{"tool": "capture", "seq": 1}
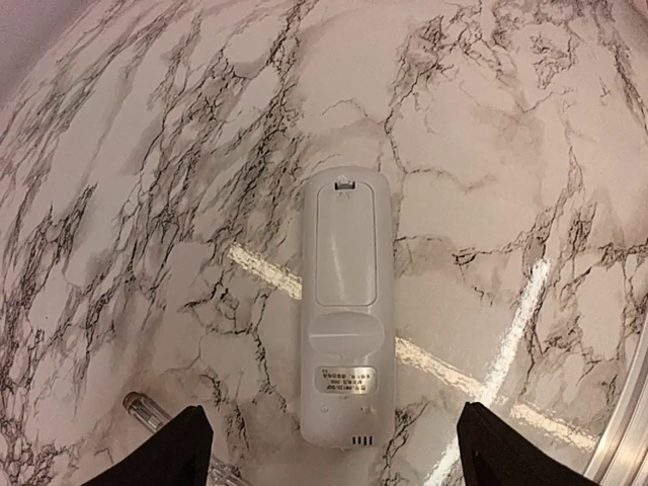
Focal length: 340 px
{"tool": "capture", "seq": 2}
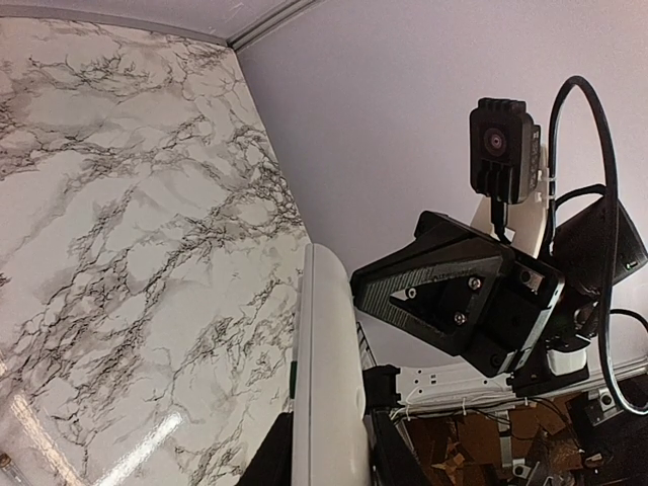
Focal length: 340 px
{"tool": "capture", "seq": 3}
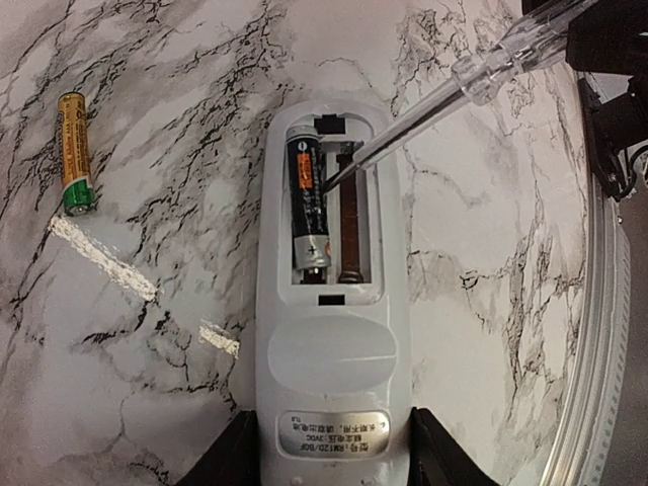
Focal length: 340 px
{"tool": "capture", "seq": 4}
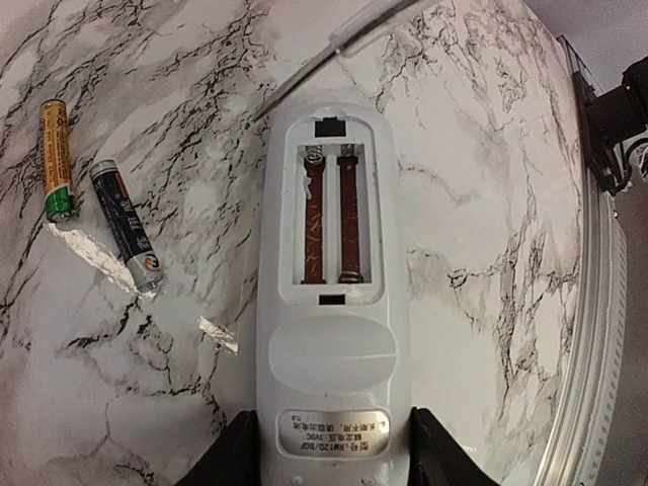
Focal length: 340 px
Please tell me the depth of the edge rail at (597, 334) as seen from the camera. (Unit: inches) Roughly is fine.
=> 9
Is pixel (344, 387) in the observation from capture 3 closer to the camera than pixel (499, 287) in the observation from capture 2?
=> yes
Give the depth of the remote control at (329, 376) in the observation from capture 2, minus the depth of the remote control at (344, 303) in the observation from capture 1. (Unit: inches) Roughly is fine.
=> -3
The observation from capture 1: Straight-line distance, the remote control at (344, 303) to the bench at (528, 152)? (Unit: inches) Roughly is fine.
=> 6
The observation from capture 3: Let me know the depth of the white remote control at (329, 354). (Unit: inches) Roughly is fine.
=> 3
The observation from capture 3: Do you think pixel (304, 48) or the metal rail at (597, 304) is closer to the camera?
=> pixel (304, 48)
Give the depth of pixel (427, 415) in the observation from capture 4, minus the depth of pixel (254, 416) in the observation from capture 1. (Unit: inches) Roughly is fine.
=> -3
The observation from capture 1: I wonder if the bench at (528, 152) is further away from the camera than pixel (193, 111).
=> no
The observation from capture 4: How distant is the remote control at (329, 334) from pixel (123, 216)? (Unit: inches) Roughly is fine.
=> 3
